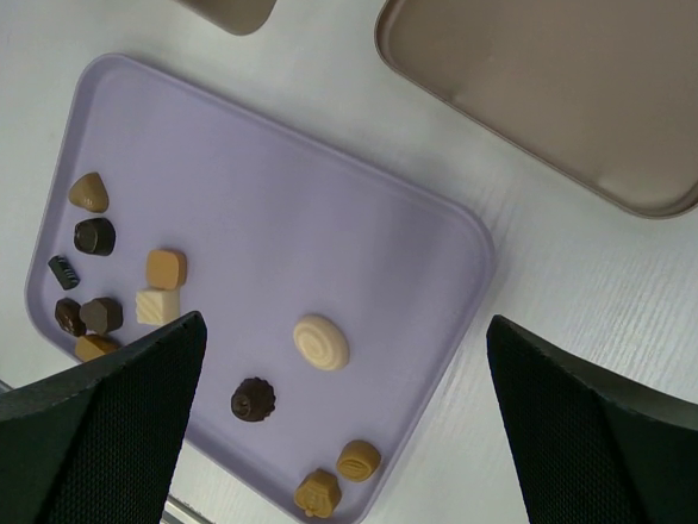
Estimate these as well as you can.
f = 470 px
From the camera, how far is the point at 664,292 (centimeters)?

22.5 cm.

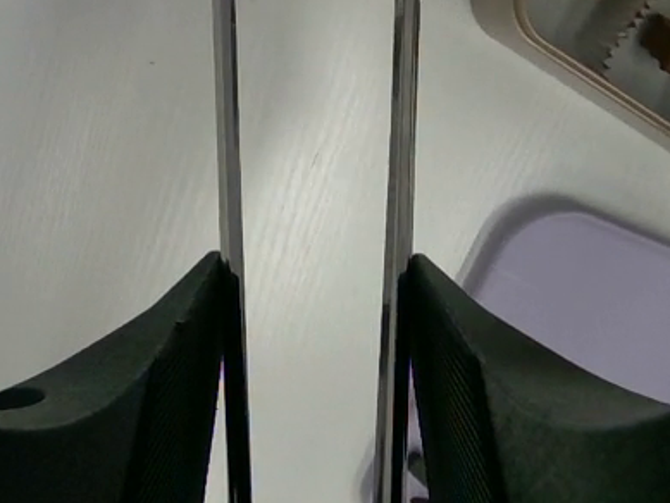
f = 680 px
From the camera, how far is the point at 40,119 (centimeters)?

29.8 cm.

